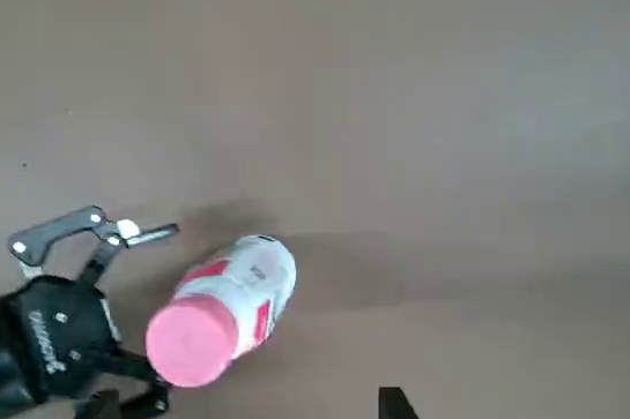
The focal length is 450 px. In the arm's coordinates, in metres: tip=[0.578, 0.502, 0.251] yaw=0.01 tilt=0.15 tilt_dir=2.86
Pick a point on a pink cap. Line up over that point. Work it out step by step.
Pink cap: pixel (192, 333)
Spot straight below the gripper: (307, 278)
Offset right in the image ≈ -0.035 m
Offset up in the image ≈ 0.008 m (measured in the arm's xy plane; from this camera angle, the point appears below the landing spot)
Image right, in the arm's axes = (cos(yaw), sin(yaw)) = (cos(0.01), sin(0.01)) = (1.000, 0.010)
Image up, in the arm's axes = (-sin(yaw), cos(yaw)) = (-0.010, 1.000)
Move = offset right × image right + offset up × image up = -0.035 × (1.000, 0.010) + 0.008 × (-0.010, 1.000) = (-0.035, 0.008) m
New position = tip + move = (0.578, 0.502) + (-0.035, 0.008) = (0.543, 0.510) m
Distance to move = √((-0.035)² + 0.008²) = 0.036 m
Already lined up (within 0.02 m)? 0.036 ≥ 0.02, so no
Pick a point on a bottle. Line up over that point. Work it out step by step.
Bottle: pixel (225, 306)
Spot straight below the gripper: (307, 278)
Offset right in the image ≈ -0.024 m
Offset up in the image ≈ 0.017 m (measured in the arm's xy plane; from this camera angle, the point appears below the landing spot)
Image right, in the arm's axes = (cos(yaw), sin(yaw)) = (cos(0.01), sin(0.01)) = (1.000, 0.010)
Image up, in the arm's axes = (-sin(yaw), cos(yaw)) = (-0.010, 1.000)
Move = offset right × image right + offset up × image up = -0.024 × (1.000, 0.010) + 0.017 × (-0.010, 1.000) = (-0.024, 0.017) m
New position = tip + move = (0.578, 0.502) + (-0.024, 0.017) = (0.554, 0.519) m
Distance to move = √((-0.024)² + 0.017²) = 0.029 m
Already lined up (within 0.02 m)? 0.029 ≥ 0.02, so no
